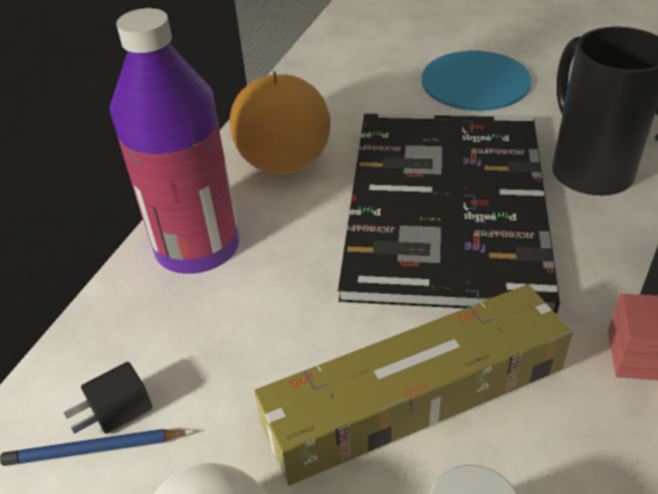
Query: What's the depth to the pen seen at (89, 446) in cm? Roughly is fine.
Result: I'd estimate 43 cm.
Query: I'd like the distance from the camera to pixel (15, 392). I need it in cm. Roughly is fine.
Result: It's about 47 cm away.
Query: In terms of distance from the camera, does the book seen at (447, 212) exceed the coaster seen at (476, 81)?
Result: No
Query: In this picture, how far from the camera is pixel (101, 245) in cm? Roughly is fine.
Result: That's 97 cm.
